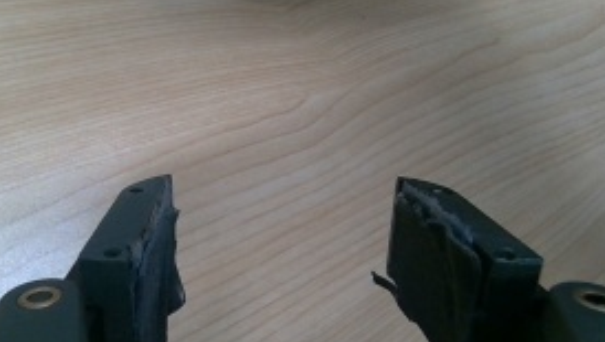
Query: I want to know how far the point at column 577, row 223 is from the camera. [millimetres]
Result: The point at column 577, row 223 sits about 269 mm away.
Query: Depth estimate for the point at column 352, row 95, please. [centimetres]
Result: Estimated at 23.8 cm.
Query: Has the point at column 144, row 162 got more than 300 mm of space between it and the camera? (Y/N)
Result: N.
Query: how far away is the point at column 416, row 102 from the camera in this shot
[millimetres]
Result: Around 257 mm.
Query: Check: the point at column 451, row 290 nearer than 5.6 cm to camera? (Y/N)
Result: N.
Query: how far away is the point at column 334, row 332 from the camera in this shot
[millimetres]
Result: Somewhere near 178 mm.
